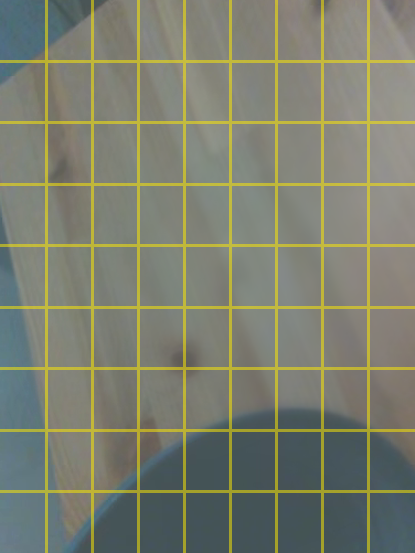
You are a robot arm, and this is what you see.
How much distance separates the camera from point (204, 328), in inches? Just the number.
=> 16.9
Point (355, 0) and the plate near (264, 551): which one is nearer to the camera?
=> plate near (264, 551)
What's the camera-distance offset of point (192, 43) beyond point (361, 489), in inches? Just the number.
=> 6.7
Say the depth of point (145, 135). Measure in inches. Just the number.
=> 19.4
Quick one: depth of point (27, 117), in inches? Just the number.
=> 22.1
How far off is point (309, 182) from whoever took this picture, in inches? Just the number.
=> 16.4
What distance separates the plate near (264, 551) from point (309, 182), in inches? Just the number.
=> 8.6
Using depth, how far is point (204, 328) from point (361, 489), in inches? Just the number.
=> 5.8
